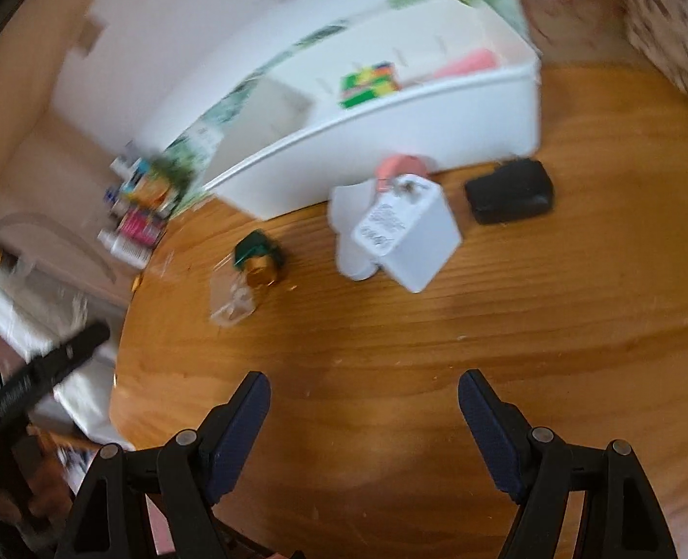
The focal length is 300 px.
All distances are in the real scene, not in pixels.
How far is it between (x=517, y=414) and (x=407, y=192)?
0.433ft

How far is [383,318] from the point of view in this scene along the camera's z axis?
0.678 ft

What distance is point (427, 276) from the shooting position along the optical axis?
7.57 inches

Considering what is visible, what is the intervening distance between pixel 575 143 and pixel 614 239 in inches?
3.67

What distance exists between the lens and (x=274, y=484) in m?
0.20

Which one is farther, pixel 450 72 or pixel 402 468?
pixel 450 72

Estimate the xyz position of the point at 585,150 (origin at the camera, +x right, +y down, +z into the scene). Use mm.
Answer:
(189, -107, 165)

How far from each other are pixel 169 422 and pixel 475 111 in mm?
447

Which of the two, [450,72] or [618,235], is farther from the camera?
[450,72]

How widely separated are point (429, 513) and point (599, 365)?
133 mm

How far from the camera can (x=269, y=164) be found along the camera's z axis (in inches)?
9.22

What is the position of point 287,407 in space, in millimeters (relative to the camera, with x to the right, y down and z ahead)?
(-46, 100, 220)

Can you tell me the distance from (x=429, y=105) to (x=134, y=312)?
2.047ft

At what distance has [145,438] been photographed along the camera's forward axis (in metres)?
0.33

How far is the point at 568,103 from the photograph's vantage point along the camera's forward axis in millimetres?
186

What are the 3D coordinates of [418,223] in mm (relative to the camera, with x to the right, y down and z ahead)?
(40, -31, 158)

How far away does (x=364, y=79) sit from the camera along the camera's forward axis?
256mm

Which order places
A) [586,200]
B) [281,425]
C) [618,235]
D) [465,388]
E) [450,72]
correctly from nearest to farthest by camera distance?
[465,388]
[618,235]
[586,200]
[281,425]
[450,72]

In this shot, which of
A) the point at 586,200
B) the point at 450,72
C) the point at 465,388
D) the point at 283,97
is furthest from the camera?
the point at 283,97

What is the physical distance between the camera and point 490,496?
4.78 inches

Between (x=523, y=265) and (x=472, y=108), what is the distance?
107mm

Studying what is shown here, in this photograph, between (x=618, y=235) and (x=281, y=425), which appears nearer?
(x=618, y=235)

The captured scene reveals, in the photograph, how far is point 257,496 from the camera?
0.20 metres
